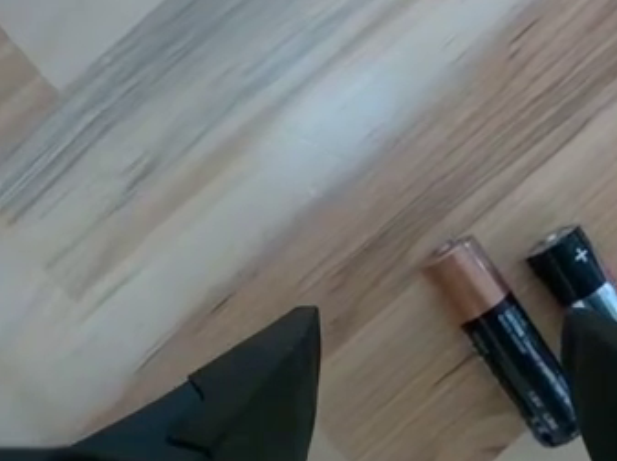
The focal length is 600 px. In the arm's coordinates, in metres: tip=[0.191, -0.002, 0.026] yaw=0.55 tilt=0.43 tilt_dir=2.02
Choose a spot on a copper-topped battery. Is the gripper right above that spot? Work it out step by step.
Copper-topped battery: pixel (460, 269)
Spot straight below the gripper: (426, 332)
Gap right in the picture: about 0.007 m
Gap up in the picture: about 0.013 m
Picture right, in the arm's axes = (cos(yaw), sin(yaw)) = (cos(0.55), sin(0.55)) = (0.853, 0.523)
Picture up, in the arm's axes = (-sin(yaw), cos(yaw)) = (-0.523, 0.853)
Move = gap right * picture right + gap up * picture up = 0.007 * (0.853, 0.523) + 0.013 * (-0.523, 0.853) = (-0.001, 0.015) m
Target = tip + move = (0.191, -0.002) + (-0.001, 0.015) = (0.190, 0.013) m
Length of the move = sqrt((-0.001)^2 + 0.015^2) = 0.015 m
Lined up (within 0.02 m)? 0.015 < 0.02, so yes
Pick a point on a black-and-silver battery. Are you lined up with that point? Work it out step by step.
Black-and-silver battery: pixel (566, 264)
Spot straight below the gripper: (426, 332)
Gap right in the picture: about 0.030 m
Gap up in the picture: about 0.014 m
Picture right, in the arm's axes = (cos(yaw), sin(yaw)) = (cos(0.55), sin(0.55)) = (0.853, 0.523)
Picture up, in the arm's axes = (-sin(yaw), cos(yaw)) = (-0.523, 0.853)
Move = gap right * picture right + gap up * picture up = 0.030 * (0.853, 0.523) + 0.014 * (-0.523, 0.853) = (0.018, 0.028) m
Target = tip + move = (0.191, -0.002) + (0.018, 0.028) = (0.209, 0.026) m
Length of the move = sqrt(0.018^2 + 0.028^2) = 0.033 m
Lined up (within 0.02 m)? 0.033 >= 0.02, so no
